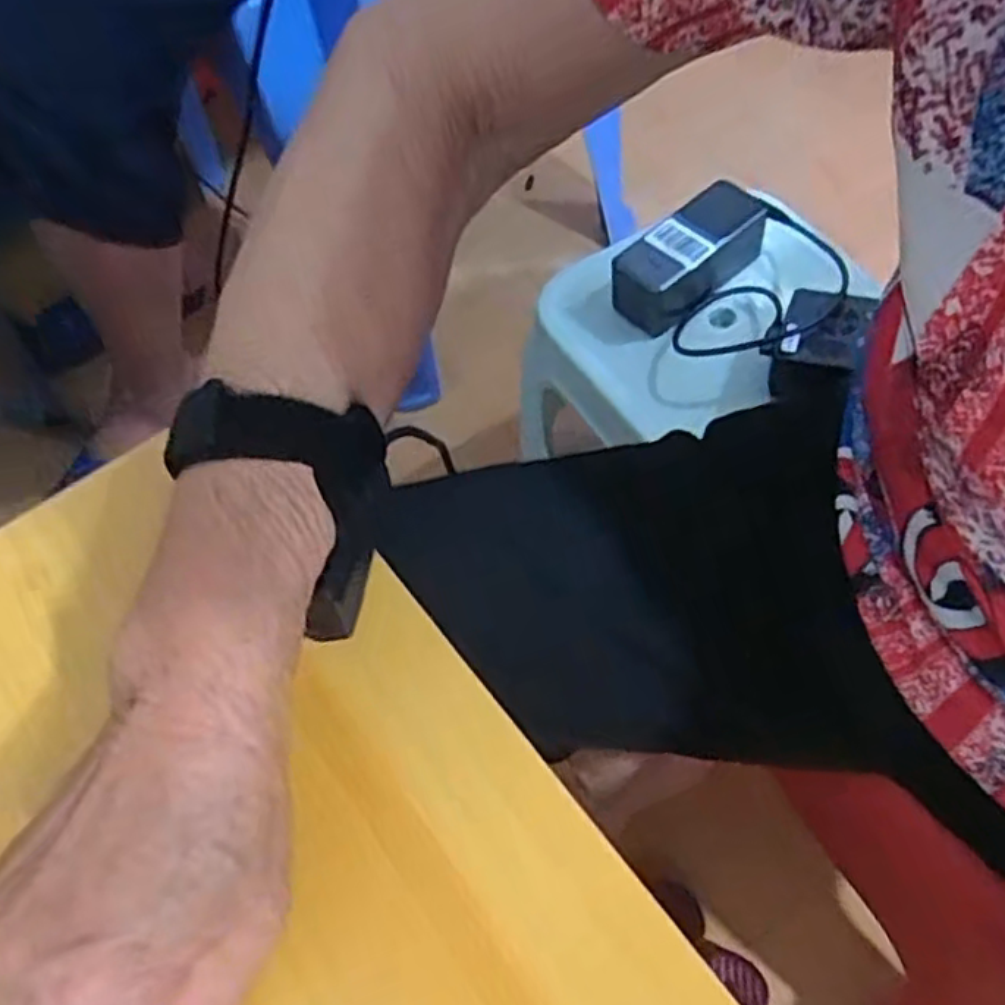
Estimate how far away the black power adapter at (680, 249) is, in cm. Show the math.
Edge pixels: (616, 313), (764, 202)
Real size ≈ 15.0 cm
Size in pixels = √((764 − 616)² + (313 − 202)²) = 185 px
Focal length ≈ 860 px
Depth = focal length × real size ÷ size in pixels = 860 × 15.0 ÷ 185 = 69.7 cm
